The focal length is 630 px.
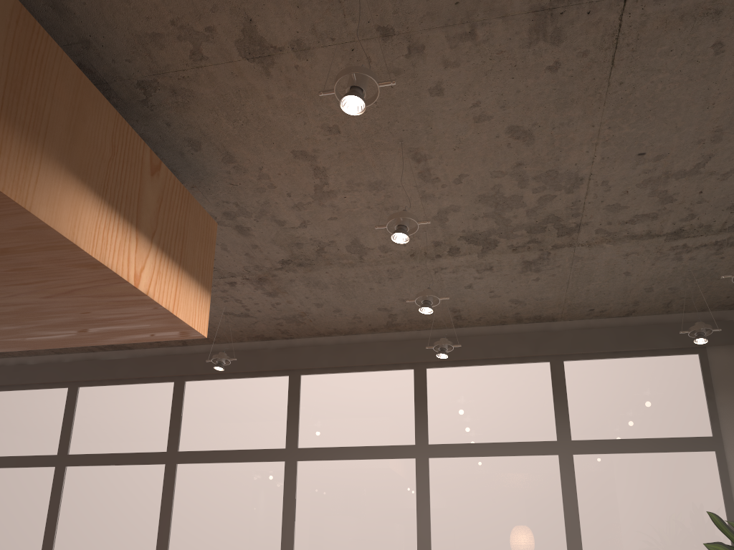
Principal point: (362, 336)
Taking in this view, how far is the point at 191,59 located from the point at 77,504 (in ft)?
13.5

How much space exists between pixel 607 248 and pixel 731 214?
25.0 inches

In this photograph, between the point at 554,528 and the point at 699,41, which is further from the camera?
the point at 554,528

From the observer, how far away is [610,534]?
4.25 metres

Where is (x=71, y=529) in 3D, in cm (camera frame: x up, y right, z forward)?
(-157, -236, 512)

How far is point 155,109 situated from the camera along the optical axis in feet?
8.35

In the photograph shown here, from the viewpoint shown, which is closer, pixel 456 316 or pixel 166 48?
pixel 166 48

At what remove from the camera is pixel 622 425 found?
4453 millimetres

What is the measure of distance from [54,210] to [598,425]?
3.81 meters

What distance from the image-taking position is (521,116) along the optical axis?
8.41ft

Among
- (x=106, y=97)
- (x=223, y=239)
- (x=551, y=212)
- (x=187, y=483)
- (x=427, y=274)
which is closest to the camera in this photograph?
(x=106, y=97)

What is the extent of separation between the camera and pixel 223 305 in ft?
14.9

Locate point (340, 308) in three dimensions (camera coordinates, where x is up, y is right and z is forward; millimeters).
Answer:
(204, -161, 4579)

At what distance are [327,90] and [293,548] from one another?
12.0 feet

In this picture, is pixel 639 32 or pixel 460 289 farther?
pixel 460 289

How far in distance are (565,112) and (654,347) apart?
2.57 metres

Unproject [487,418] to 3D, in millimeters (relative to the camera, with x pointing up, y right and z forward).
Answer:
(-608, 921, 4677)

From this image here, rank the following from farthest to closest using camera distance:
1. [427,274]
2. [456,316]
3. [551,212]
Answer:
[456,316], [427,274], [551,212]

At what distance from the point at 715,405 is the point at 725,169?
2.06 m

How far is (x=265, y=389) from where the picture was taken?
5.15 metres

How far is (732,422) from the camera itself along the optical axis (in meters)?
4.31

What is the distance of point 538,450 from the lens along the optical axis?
4.52m

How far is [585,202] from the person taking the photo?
3180mm
